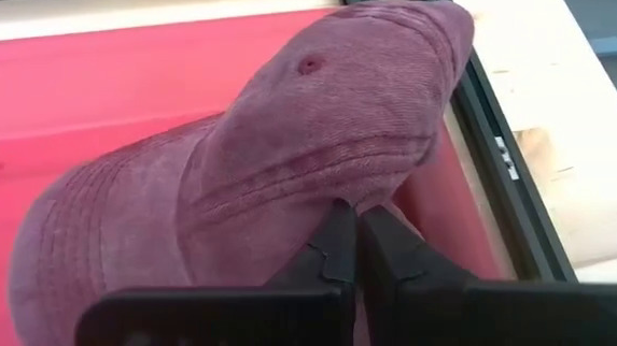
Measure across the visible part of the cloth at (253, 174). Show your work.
Real span ≈ 18.9 cm
Endpoints: (14, 319), (471, 43)
Span in the image = √((471 − 14)² + (319 − 43)²) = 534 px
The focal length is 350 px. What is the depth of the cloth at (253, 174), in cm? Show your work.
Distance = focal length × real span ÷ span in the image = 350 × 18.9 ÷ 534 = 12.4 cm
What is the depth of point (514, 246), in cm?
20.3
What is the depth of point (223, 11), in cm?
26.0
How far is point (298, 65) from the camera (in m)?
0.115
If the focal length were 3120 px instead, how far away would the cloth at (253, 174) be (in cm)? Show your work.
Distance = focal length × real span ÷ span in the image = 3120 × 18.9 ÷ 534 = 110.4 cm
